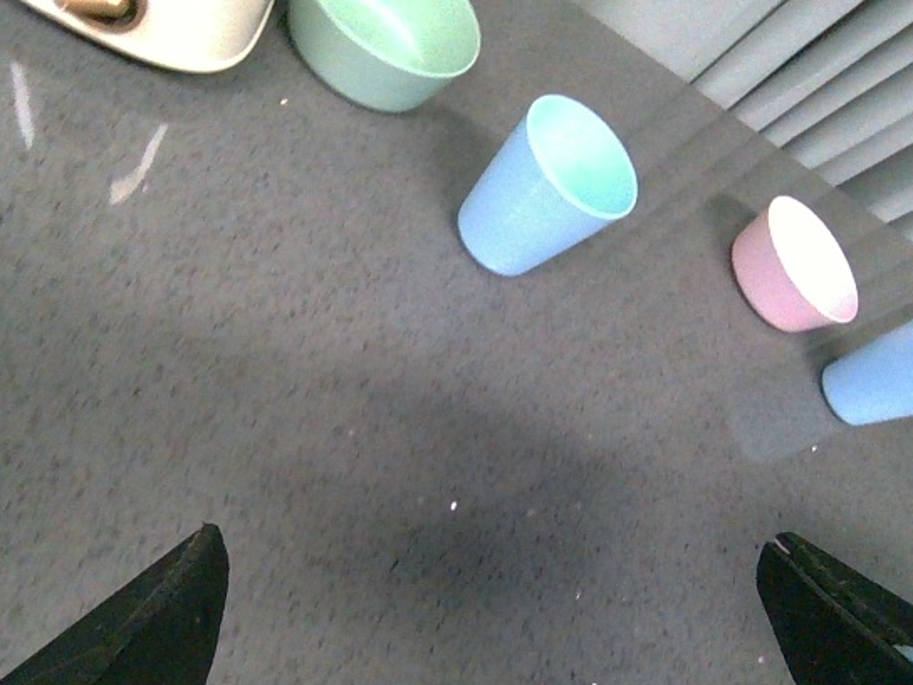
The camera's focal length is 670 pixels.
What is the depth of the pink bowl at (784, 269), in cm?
53.2
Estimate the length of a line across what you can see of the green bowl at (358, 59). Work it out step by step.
Real size ≈ 10.4 cm
Edge pixels: (302, 56), (477, 56)
Size in pixels = 477 - 302 = 175 px
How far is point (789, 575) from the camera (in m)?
0.094
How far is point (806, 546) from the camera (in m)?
0.093
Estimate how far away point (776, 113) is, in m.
0.705
